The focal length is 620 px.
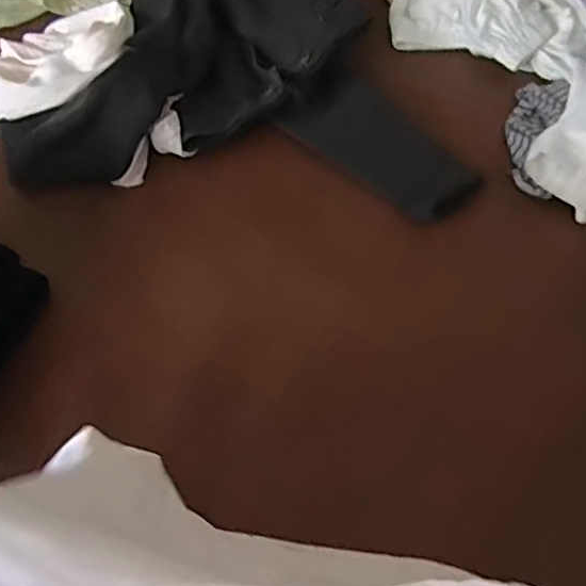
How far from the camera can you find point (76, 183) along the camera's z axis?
0.754 meters

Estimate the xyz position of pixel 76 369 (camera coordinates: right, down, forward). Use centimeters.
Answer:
(-22.6, 8.0, 64.7)

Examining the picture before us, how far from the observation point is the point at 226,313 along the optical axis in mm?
726

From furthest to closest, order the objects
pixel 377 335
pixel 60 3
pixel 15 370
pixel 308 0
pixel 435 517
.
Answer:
pixel 60 3
pixel 308 0
pixel 377 335
pixel 435 517
pixel 15 370

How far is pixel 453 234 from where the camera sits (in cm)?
76.1

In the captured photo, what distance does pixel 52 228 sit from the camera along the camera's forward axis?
748 millimetres

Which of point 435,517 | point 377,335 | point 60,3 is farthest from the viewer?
point 60,3

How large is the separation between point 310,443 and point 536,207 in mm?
389

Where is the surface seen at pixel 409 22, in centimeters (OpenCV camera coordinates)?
(17.4, -40.3, 94.9)

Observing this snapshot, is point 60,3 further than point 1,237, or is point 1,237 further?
point 60,3

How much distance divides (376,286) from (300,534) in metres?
0.323

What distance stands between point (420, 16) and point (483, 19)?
0.342 feet

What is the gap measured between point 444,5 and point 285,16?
0.847 ft

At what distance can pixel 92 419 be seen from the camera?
0.650m

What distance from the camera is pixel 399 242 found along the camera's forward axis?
76.3 cm

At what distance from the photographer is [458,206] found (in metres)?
0.758

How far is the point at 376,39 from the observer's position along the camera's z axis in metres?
0.873

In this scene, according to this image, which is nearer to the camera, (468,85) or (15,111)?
(15,111)

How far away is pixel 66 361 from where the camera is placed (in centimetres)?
64.4

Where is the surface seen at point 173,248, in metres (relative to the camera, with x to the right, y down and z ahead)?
(-0.141, -0.052, 0.734)

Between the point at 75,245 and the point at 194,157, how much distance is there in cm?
18.1

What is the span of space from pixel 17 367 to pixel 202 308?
205 millimetres

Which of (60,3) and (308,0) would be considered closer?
(308,0)
